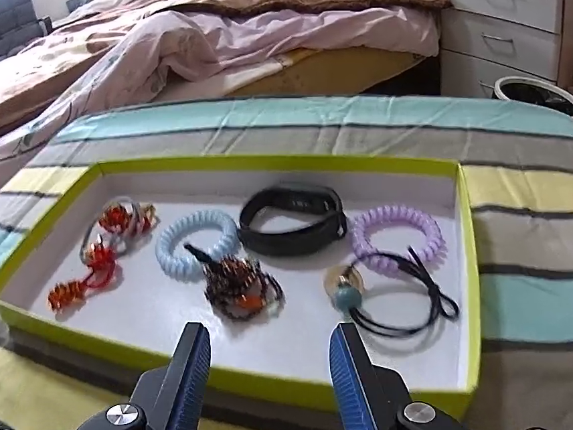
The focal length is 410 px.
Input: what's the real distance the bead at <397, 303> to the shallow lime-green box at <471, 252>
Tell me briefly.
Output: Straight line: 4.6 centimetres.
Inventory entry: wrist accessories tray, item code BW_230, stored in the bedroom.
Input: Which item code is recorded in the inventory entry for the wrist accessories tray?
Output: BW_230
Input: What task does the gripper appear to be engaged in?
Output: The gripper appears to be positioned to pick up or sort the small accessories in front of it.
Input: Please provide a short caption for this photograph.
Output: Assorted bracelets and bands in a shallow box
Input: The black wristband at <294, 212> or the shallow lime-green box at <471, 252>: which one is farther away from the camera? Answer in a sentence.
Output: I'd go with the black wristband.
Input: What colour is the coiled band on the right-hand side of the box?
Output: Light purple
